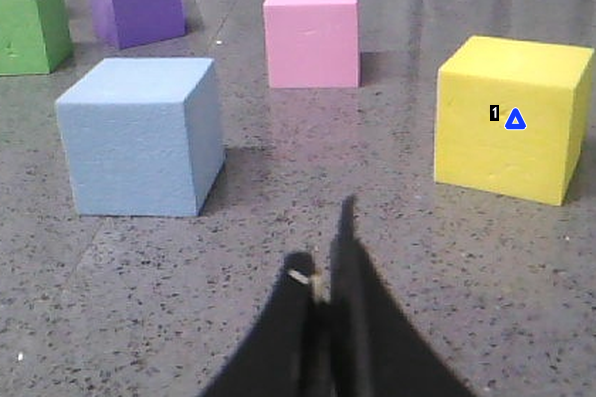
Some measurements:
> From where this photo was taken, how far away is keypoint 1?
31.9cm
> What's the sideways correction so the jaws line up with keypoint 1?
8.7cm right
